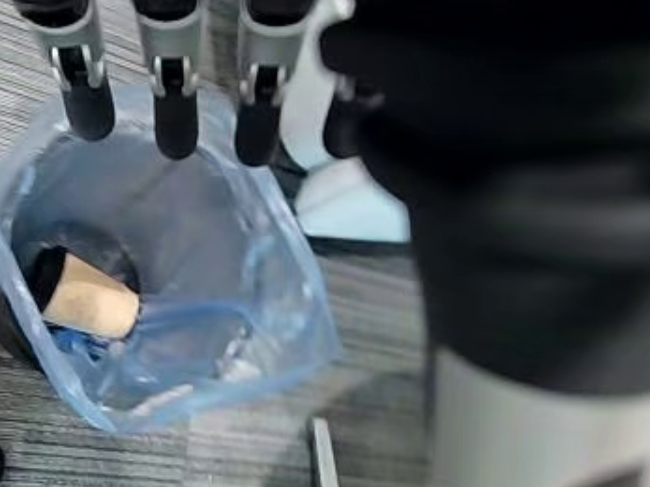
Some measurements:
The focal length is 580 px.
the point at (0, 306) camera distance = 53.8 centimetres
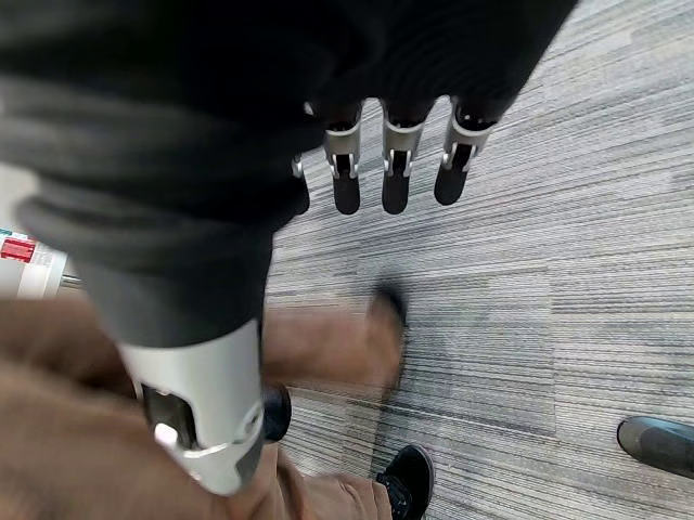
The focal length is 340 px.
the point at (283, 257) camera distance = 98.5 centimetres
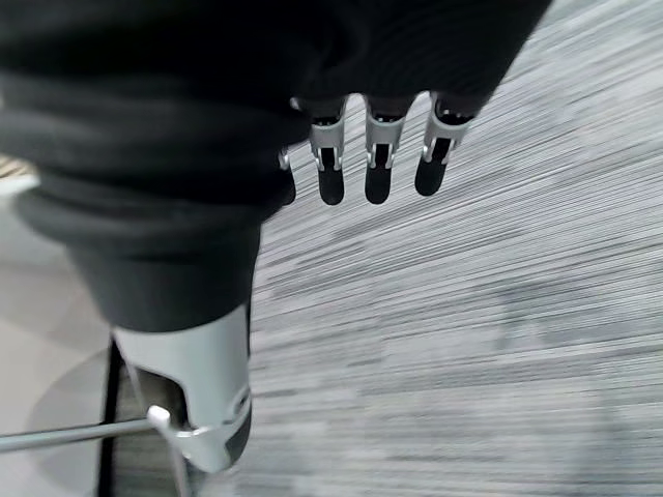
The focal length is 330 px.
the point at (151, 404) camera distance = 7.5 centimetres
